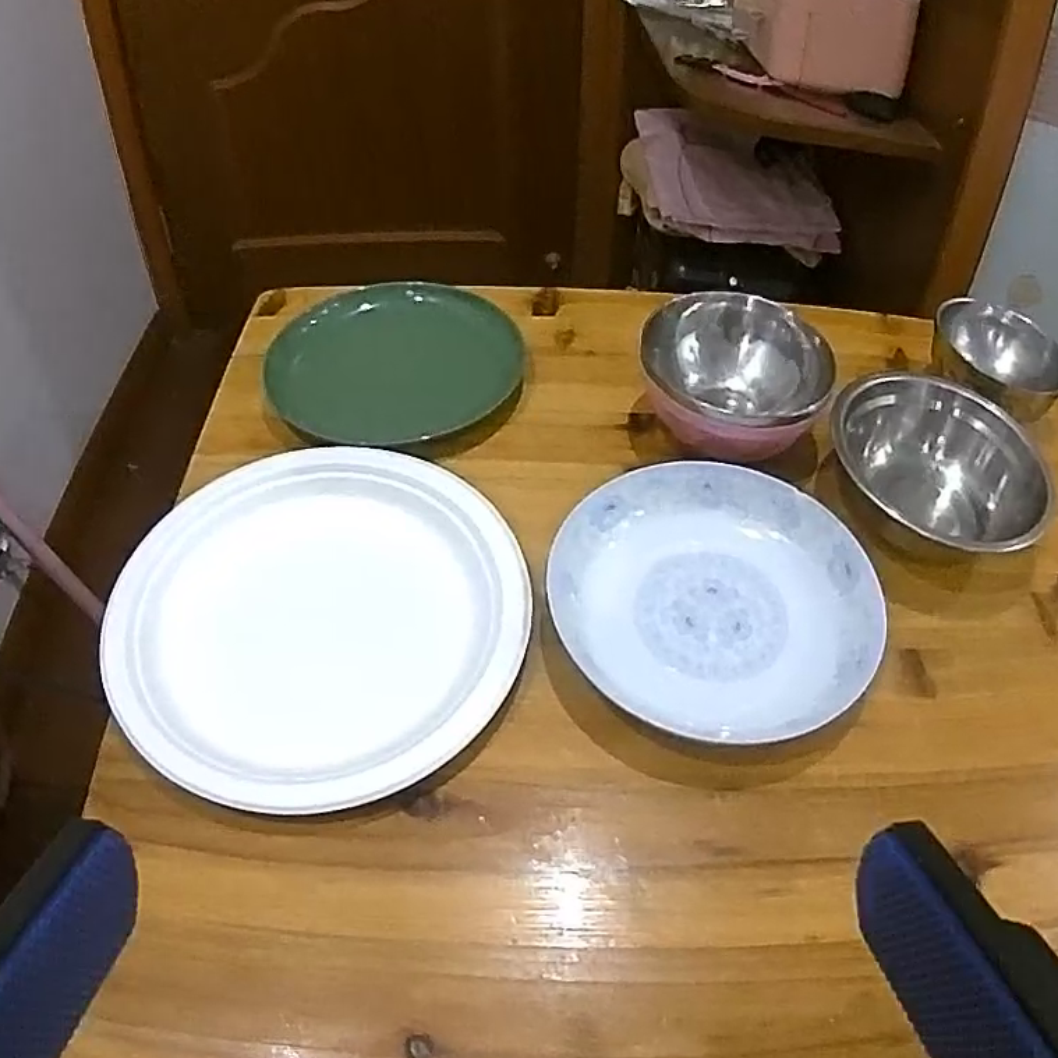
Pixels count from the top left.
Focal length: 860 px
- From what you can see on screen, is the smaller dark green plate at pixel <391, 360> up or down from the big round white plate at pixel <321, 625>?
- Up.
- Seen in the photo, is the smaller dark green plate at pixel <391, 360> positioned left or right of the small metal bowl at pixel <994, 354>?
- Left.
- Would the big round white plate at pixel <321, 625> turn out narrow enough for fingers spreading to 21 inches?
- Yes.
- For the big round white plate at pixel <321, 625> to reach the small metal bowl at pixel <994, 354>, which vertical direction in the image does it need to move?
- Up.
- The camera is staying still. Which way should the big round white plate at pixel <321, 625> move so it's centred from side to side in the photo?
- Right.
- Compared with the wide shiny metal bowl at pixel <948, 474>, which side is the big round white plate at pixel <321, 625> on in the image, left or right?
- Left.
